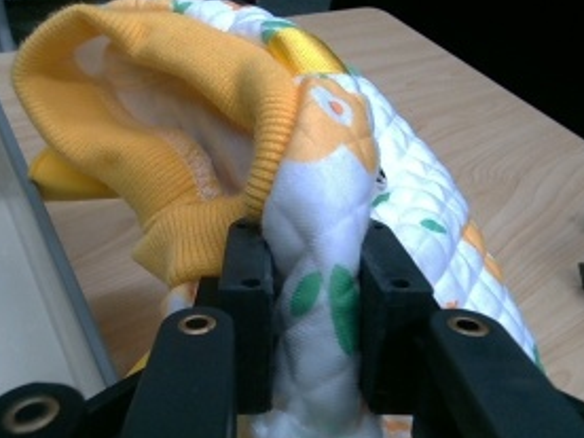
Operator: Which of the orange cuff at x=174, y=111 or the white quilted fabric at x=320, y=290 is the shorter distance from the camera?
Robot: The white quilted fabric is nearer.
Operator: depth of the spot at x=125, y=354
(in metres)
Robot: The spot at x=125, y=354 sits about 0.236m away.
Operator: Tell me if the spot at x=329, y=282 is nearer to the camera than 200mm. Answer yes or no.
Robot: Yes.
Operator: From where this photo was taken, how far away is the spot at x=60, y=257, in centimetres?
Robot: The camera is 16.4cm from the spot at x=60, y=257.
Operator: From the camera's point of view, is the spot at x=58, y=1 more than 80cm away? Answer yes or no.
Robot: Yes.
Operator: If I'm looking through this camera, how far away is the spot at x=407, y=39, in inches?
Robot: Around 23.3in.
